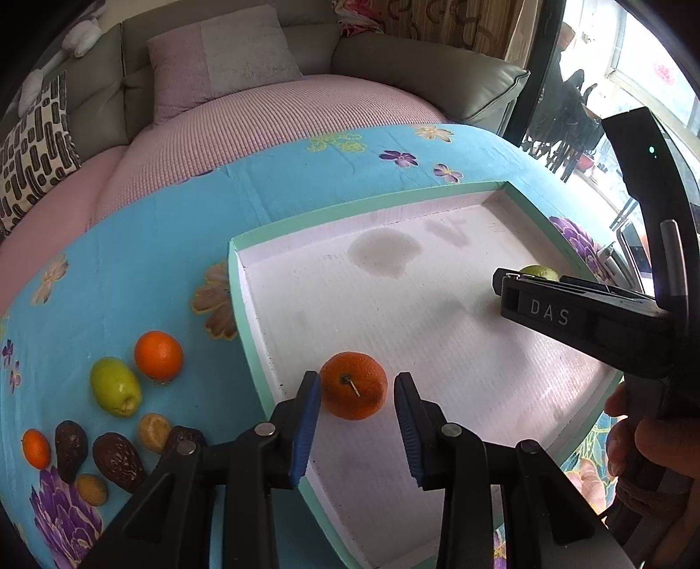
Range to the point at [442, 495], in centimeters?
12.4 centimeters.
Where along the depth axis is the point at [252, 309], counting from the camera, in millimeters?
176 millimeters.
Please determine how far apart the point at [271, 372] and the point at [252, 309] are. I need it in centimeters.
4.7 centimeters.
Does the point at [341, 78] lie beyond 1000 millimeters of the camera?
No.
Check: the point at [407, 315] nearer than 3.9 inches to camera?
No.
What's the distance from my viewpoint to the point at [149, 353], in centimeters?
13.1 centimeters.
